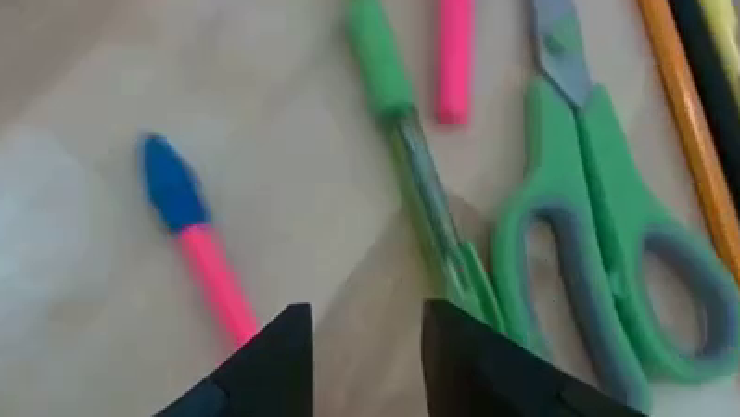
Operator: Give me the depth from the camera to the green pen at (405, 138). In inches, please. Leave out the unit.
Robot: 6.4
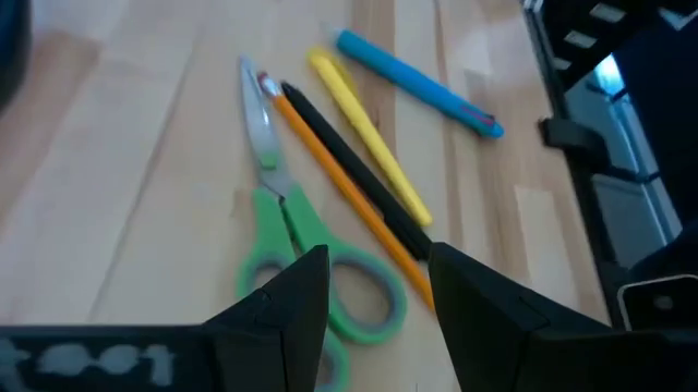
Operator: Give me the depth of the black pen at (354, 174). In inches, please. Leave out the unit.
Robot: 7.9
